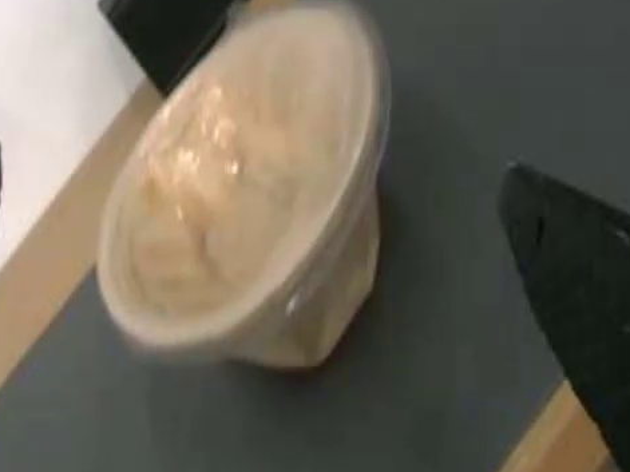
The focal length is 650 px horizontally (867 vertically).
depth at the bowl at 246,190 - 14.0 in
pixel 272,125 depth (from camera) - 14.0 in
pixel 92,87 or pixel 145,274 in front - Pixel 145,274
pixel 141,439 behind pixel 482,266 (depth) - 3.3 in
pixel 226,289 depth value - 11.8 in
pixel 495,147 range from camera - 11.7 in
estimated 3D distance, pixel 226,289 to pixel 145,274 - 1.8 in
